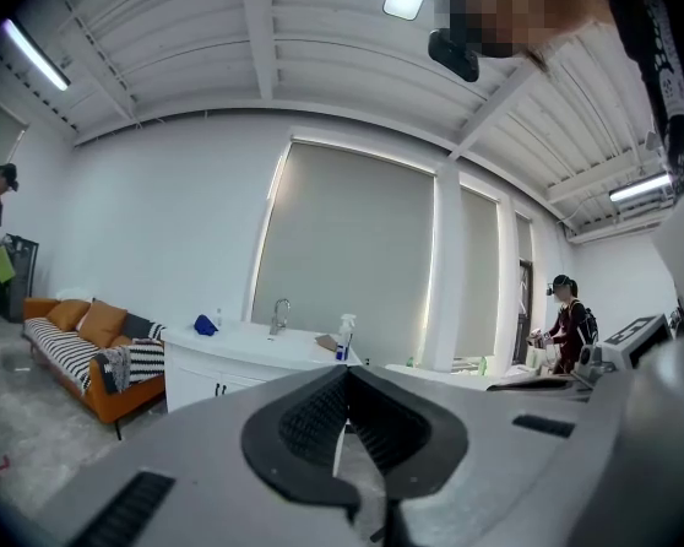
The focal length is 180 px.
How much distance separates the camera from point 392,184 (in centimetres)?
173.7

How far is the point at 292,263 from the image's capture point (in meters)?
1.500

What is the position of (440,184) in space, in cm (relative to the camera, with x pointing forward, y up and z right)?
(177.1, 98.0, 107.3)

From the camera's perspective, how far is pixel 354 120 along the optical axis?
61.97 inches

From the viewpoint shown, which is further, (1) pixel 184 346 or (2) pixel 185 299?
(2) pixel 185 299

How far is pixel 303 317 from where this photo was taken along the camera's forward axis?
1.461m

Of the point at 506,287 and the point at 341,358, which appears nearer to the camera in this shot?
the point at 341,358

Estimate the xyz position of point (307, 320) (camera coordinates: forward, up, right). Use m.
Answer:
(1.463, -0.384, -0.285)

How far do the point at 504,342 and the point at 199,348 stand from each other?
2743 mm

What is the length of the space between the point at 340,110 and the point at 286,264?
1480 mm

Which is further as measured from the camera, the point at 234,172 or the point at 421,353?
the point at 421,353

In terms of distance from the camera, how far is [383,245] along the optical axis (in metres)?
1.645

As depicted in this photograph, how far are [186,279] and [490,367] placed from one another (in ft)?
10.492

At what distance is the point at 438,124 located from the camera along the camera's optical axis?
1.489 m

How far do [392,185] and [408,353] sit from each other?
5.416 feet

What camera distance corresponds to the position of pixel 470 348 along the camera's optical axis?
5.482 feet

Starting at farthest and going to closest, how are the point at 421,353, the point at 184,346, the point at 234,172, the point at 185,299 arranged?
the point at 421,353, the point at 234,172, the point at 185,299, the point at 184,346

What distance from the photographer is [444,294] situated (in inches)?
59.68

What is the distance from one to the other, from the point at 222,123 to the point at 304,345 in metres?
2.212

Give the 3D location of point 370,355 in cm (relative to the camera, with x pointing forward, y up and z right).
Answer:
(151.6, -71.1, 24.9)

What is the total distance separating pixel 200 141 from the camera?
1.321 meters

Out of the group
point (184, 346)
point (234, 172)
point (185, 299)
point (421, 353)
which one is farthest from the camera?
point (421, 353)

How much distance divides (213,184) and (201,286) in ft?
2.802
